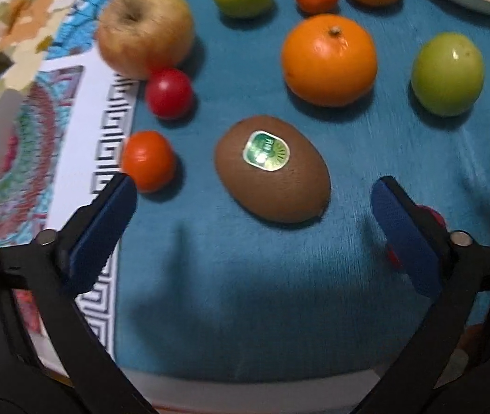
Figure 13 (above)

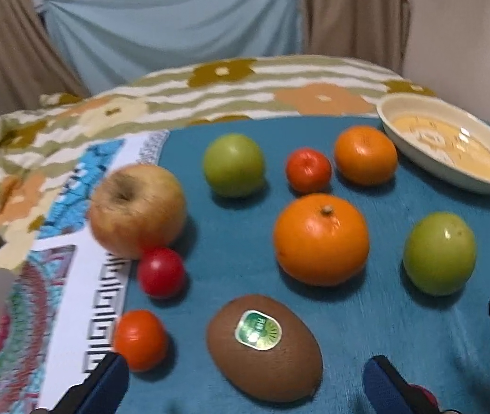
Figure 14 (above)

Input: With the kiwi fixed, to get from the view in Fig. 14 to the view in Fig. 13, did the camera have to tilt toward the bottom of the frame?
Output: Yes.
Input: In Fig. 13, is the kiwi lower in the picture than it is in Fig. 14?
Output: No.
